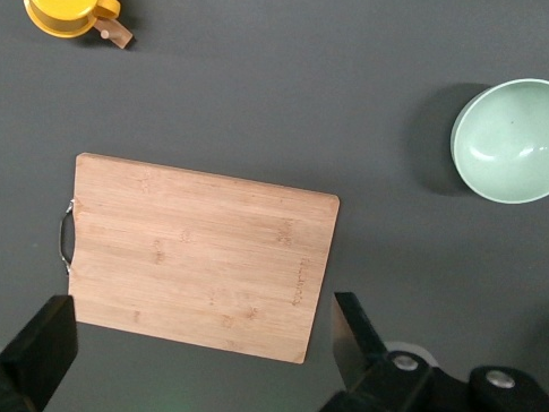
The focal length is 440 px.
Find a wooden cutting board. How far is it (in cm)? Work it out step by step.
Position in the image: (196, 258)
Opposite edges: (74, 235), (322, 280)
Size in the image = sqrt((322 - 74)^2 + (280 - 235)^2) = 252 px
True size: about 32.6 cm
Distance from the camera = focal length * true size / size in the image = 440 * 32.6 / 252 = 56.9 cm
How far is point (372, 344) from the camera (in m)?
0.116
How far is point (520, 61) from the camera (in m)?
0.490
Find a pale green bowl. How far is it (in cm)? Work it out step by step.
Position in the image: (520, 137)
Opposite edges: (501, 84), (539, 198)
Size in the image = sqrt((539 - 501)^2 + (198 - 84)^2) = 120 px
True size: about 13.0 cm
Distance from the camera = focal length * true size / size in the image = 440 * 13.0 / 120 = 47.7 cm
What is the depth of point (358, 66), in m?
0.507
